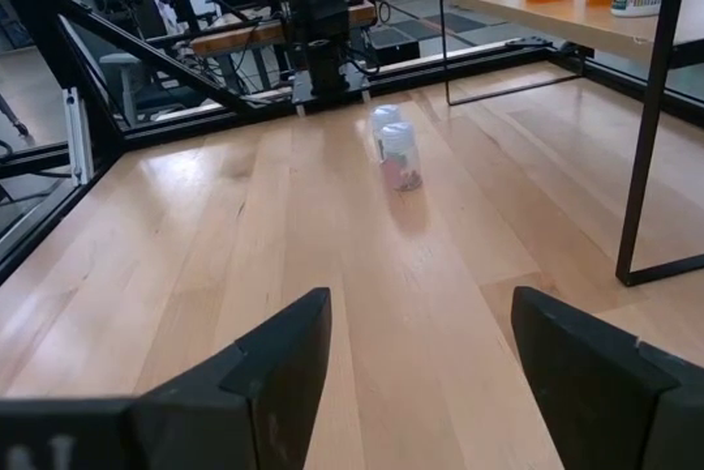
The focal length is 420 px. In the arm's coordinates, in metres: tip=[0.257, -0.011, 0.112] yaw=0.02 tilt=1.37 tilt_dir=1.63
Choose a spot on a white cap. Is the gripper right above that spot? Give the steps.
White cap: pixel (386, 115)
Spot straight below the gripper: below the image
Error right in the image ≈ -0.025 m
Error up in the image ≈ 0.354 m
Image right, in the arm's axes = (cos(yaw), sin(yaw)) = (cos(0.02), sin(0.02)) = (1.000, 0.020)
Image up, in the arm's axes = (-sin(yaw), cos(yaw)) = (-0.020, 1.000)
Move = error right × image right + error up × image up = -0.025 × (1.000, 0.020) + 0.354 × (-0.020, 1.000) = (-0.032, 0.353) m
Target = tip + move = (0.257, -0.011) + (-0.032, 0.353) = (0.225, 0.342) m
Distance to move = √((-0.032)² + 0.353²) = 0.354 m
Lined up (within 0.02 m)? 0.354 ≥ 0.02, so no
